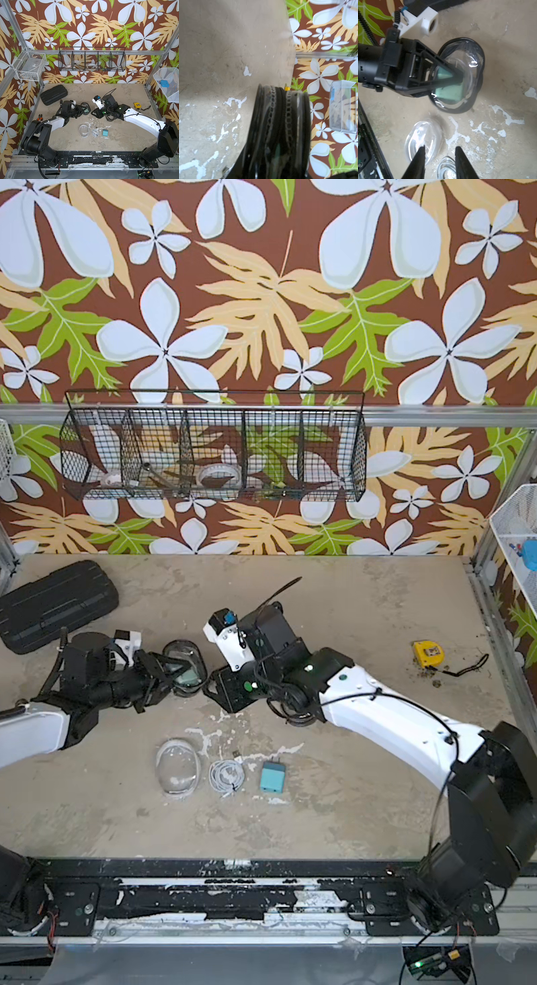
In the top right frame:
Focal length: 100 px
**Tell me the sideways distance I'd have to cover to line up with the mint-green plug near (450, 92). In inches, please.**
Right: 0.6 inches.

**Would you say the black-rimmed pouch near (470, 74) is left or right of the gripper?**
Right.

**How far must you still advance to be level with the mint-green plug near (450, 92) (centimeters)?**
7.7 centimeters.

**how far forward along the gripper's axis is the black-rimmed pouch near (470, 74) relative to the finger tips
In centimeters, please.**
8.8 centimeters.

